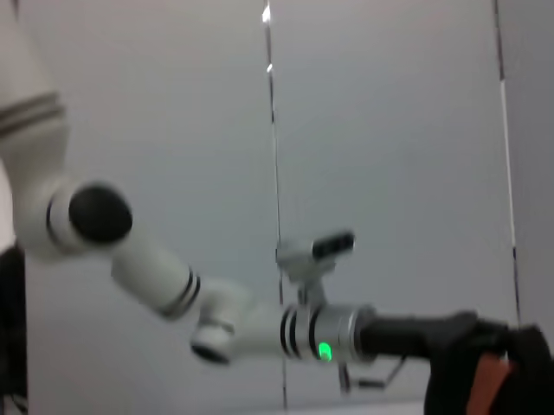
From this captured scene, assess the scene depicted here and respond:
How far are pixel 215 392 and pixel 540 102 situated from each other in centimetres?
68.9

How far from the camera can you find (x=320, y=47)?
0.88m

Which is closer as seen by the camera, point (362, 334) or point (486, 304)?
point (362, 334)

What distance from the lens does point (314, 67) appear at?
34.41 inches

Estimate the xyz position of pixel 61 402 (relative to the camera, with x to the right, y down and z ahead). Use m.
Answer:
(-0.343, 0.301, 0.820)

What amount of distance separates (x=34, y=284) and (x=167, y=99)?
0.36 metres

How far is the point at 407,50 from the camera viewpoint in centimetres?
89.2

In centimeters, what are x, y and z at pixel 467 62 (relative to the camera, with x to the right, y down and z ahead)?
(31.2, -24.9, 89.8)

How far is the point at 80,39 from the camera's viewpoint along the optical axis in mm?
838

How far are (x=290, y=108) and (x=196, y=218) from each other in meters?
0.24

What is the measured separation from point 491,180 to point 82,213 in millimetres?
680

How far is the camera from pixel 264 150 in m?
0.86

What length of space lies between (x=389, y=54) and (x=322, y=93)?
13.4cm

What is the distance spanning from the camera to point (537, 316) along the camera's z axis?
2.807 ft

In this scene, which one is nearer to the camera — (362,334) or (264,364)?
(362,334)

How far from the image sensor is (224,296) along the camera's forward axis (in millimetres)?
582

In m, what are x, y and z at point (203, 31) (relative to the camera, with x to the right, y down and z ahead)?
(-0.129, -0.289, 0.859)

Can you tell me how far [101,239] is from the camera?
490 mm

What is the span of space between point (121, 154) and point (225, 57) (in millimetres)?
230

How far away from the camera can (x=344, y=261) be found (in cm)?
87.1
